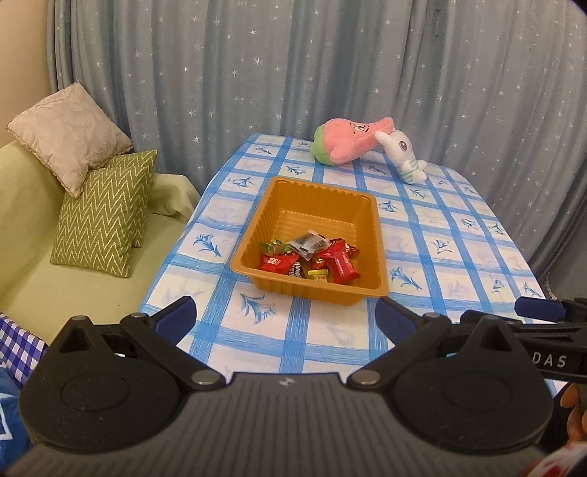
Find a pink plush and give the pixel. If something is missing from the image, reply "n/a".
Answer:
[348, 145]
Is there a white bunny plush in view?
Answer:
Yes
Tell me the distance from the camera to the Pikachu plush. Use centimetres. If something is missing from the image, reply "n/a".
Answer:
n/a
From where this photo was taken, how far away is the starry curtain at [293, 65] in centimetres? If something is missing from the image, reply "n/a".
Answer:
81.6
